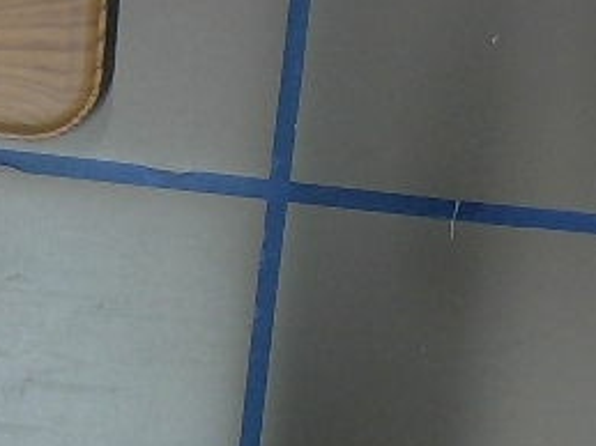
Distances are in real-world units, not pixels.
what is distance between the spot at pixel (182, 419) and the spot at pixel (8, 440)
8.5 centimetres.
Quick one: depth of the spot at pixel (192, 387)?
52.0 centimetres.
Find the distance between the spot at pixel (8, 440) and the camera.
51.7 centimetres.
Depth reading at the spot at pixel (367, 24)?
51.5 centimetres.
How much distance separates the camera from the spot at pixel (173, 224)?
51.5 centimetres.
